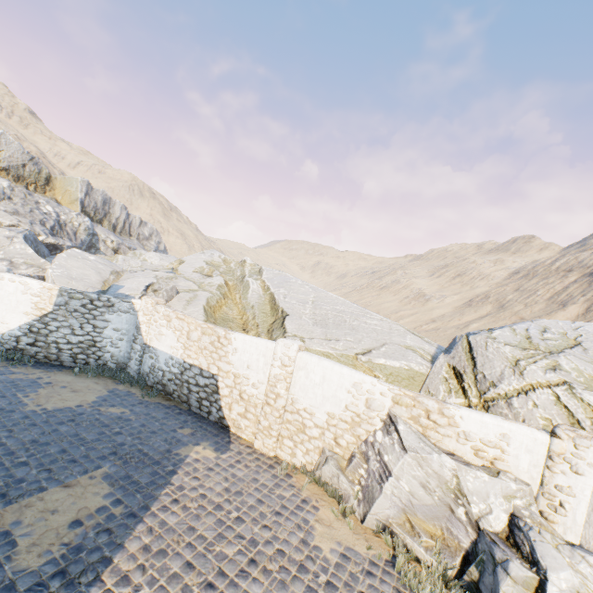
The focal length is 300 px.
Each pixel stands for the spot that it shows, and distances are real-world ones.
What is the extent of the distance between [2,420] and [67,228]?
68.0 feet

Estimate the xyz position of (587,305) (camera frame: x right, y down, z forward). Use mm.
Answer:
(36241, 1095, 36875)

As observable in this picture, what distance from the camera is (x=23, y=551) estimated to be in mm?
4477

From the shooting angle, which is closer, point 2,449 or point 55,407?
point 2,449

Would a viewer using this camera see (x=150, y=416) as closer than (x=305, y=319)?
Yes

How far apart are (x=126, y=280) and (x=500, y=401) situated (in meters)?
15.4

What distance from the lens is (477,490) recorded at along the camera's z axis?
19.1 feet

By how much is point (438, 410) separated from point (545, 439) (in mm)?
1878

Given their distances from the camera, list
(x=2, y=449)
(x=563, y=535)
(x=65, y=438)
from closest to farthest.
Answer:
(x=563, y=535)
(x=2, y=449)
(x=65, y=438)

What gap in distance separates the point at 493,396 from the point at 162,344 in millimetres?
10670

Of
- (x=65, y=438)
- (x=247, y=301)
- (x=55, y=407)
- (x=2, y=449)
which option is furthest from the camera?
(x=247, y=301)

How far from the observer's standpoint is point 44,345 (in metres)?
11.3

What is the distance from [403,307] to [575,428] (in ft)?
198

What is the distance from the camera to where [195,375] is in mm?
10148

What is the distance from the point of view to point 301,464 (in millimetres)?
8055

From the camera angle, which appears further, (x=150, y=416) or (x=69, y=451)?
(x=150, y=416)

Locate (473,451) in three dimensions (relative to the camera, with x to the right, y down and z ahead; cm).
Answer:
(374, 329, 628)

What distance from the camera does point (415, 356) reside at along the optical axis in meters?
10.6

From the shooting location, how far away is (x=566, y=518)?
535 cm

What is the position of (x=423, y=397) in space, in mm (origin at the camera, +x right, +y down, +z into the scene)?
(2946, 2346, 6855)

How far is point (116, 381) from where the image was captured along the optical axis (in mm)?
11031

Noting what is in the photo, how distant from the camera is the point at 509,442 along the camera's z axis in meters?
6.00

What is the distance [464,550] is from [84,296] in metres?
13.7
